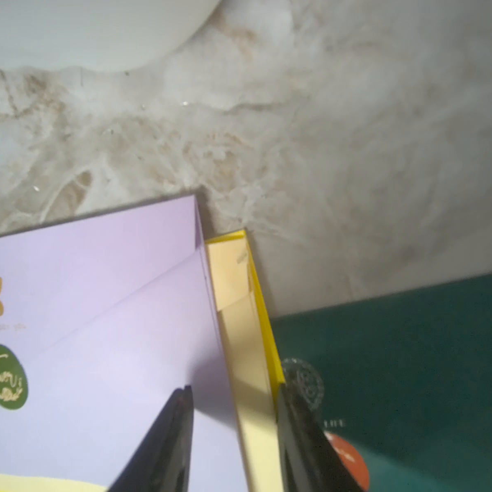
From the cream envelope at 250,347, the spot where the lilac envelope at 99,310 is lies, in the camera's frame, 2 inches to the left, 0 inches up and 1 inch forward.
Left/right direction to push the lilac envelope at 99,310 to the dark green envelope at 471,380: right.
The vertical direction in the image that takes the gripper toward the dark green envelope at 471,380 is up.
